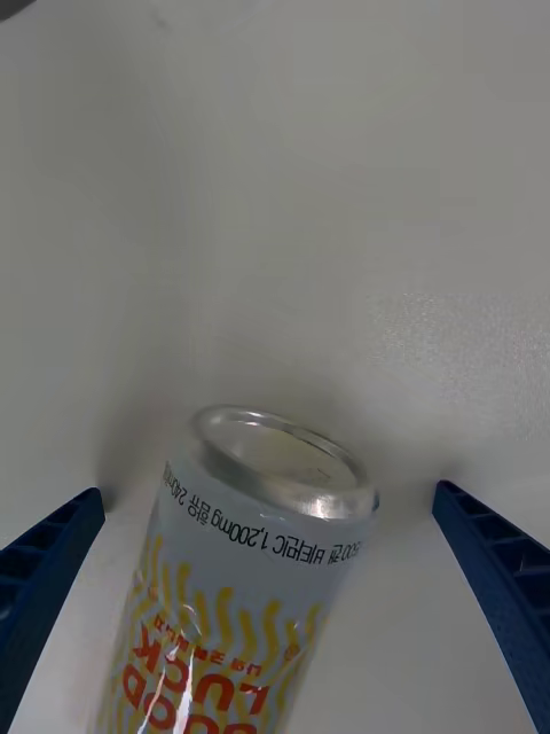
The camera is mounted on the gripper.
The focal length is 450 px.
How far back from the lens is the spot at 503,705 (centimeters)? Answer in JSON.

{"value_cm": 13.9}

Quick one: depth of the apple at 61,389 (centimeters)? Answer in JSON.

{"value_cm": null}

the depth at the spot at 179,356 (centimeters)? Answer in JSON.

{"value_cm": 12.9}

